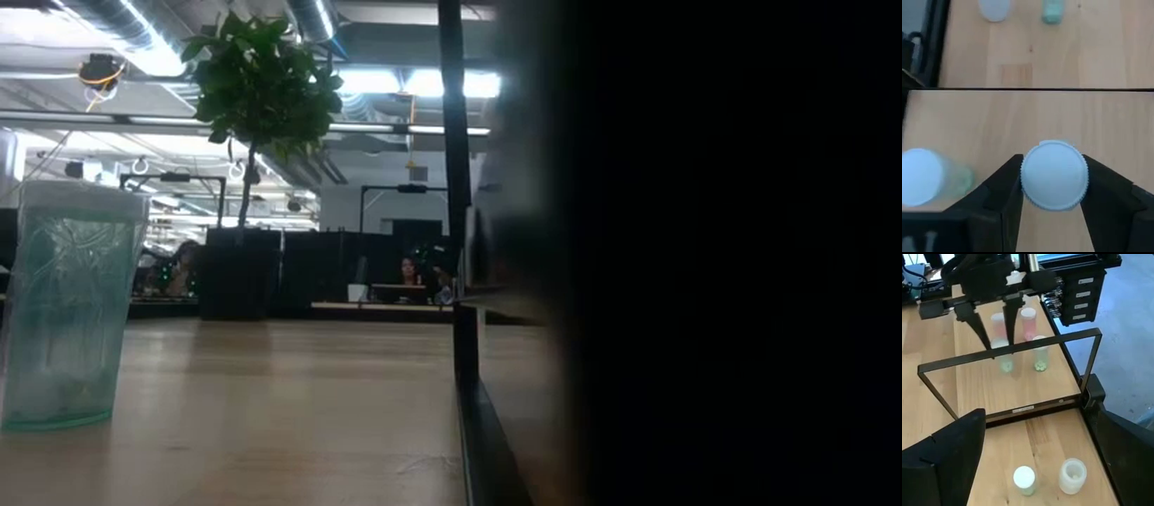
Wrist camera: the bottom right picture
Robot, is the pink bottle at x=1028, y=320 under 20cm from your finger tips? Nope
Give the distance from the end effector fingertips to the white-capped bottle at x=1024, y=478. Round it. It's 8in.
